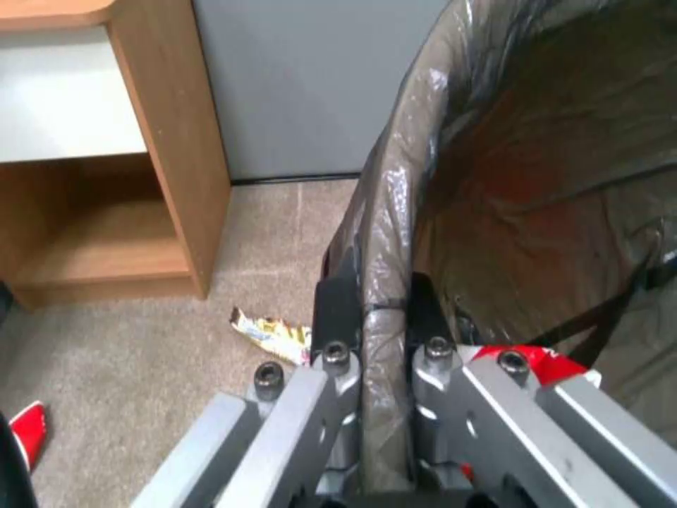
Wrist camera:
Give me the range from the camera to the spot at (101, 159). Answer in centimeters. Return JSON.
=> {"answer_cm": 96}
camera to the spot at (130, 27) longer than camera to the spot at (114, 358)? Return JSON.
=> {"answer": false}
The spot at (33, 144) — depth in centimeters? Return JSON.
=> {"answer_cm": 59}
